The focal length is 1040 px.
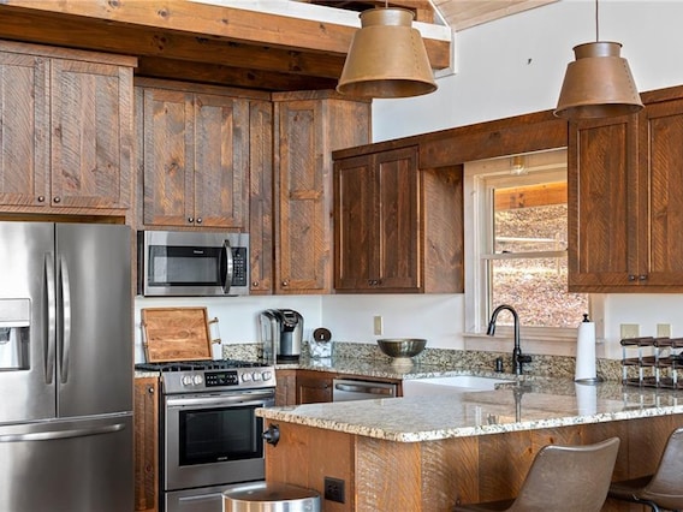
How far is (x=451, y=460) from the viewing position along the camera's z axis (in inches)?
132

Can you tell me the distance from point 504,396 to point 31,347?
2338 mm

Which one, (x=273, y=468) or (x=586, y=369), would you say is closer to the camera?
(x=273, y=468)

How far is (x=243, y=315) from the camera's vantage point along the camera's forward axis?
6665 millimetres

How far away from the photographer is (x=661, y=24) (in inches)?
186

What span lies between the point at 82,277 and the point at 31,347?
0.44 m

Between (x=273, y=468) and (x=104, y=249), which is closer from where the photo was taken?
(x=273, y=468)

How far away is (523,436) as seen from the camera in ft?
11.9

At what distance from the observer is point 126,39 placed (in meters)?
5.27

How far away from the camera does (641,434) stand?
157 inches

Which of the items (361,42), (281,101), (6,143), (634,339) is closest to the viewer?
(361,42)

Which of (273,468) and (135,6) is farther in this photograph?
(135,6)

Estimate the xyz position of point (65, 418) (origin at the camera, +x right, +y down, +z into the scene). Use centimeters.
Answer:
(-137, 81, 513)

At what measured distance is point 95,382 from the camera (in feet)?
17.2

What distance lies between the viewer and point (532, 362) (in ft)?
17.5

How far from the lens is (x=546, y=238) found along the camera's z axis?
17.9 ft

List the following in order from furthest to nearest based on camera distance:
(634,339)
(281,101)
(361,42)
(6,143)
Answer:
(281,101), (6,143), (634,339), (361,42)

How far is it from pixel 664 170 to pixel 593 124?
44 centimetres

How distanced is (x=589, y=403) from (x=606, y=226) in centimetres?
106

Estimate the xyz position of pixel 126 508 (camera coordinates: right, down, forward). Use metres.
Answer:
(-1.11, 1.30, 5.33)

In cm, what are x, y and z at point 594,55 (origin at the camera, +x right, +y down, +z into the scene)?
(82, -65, 336)

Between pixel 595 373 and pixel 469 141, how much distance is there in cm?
136

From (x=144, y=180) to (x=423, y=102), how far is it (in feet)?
5.55
